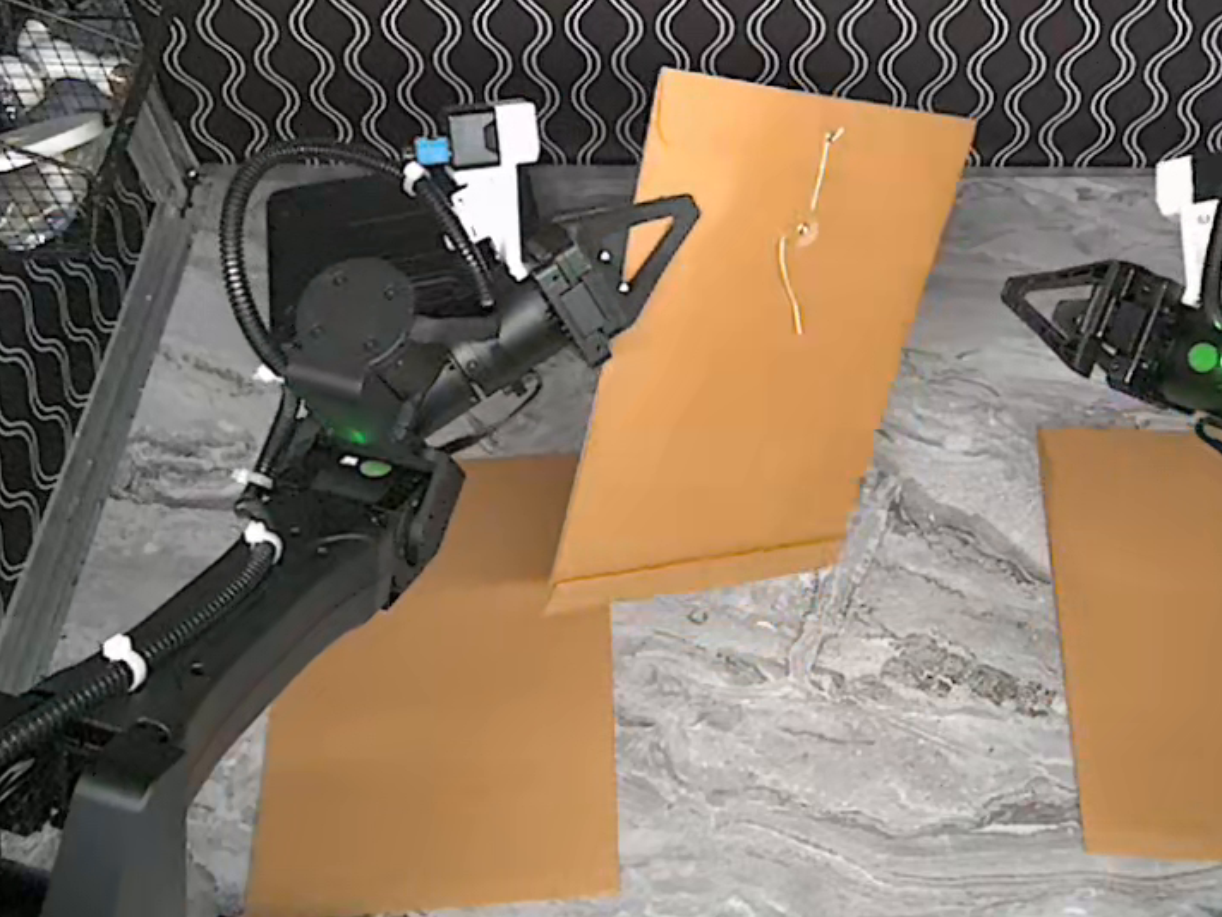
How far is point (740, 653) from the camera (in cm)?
92.6
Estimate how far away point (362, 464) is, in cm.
65.2
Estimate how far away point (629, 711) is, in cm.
90.0
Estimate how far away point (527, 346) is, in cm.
67.7
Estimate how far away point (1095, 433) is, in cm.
105.2
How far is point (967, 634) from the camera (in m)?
0.940
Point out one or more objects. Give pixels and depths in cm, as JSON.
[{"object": "white object in black basket", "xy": [45, 103], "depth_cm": 88.2}]
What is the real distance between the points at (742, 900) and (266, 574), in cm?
43.4
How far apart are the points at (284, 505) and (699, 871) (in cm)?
40.3
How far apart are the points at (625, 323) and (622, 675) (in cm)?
33.9
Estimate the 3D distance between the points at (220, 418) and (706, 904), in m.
0.548
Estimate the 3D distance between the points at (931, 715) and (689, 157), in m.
0.449
